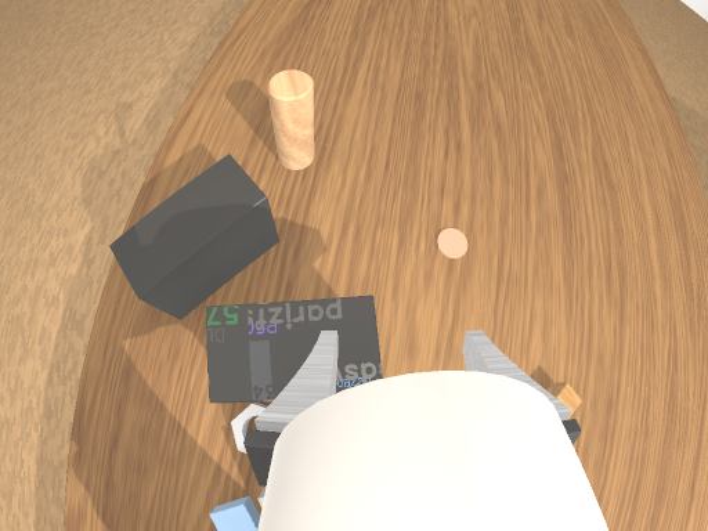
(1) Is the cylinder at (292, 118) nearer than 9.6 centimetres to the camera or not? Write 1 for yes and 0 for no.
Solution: 0
